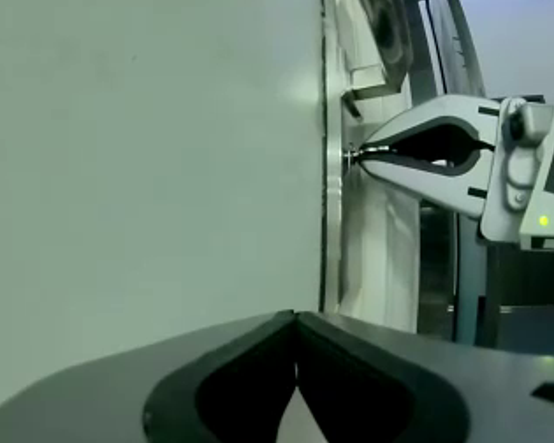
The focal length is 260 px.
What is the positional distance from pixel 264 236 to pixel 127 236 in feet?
0.245

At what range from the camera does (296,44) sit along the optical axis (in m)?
0.163

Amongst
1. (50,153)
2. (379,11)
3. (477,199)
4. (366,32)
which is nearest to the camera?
(50,153)

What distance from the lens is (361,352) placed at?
76 millimetres

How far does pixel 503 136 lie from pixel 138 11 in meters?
0.227

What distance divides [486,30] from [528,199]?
3884 mm

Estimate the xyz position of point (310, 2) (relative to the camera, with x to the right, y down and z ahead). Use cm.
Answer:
(2.7, -18.9, 18.1)

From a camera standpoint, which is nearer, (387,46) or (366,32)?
(387,46)

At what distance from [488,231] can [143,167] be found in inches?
8.15

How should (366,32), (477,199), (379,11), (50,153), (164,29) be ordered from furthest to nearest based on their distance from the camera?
(366,32) > (477,199) > (379,11) > (164,29) > (50,153)

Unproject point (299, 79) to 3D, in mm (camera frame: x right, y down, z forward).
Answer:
(16, -100, 169)

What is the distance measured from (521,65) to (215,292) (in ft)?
12.776

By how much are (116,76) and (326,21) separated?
0.714 feet

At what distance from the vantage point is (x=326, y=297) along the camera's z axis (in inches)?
8.15

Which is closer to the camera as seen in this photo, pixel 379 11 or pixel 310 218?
pixel 379 11

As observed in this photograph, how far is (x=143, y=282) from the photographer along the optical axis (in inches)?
3.32

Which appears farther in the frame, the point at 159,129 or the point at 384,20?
the point at 384,20

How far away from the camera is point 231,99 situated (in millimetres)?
113

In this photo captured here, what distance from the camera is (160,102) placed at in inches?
3.30

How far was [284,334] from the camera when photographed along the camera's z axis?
0.102 m

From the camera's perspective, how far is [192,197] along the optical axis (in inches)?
3.93

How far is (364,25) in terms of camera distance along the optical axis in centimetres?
26.3

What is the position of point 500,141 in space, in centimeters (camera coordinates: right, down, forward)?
(16.0, -5.2, 14.7)
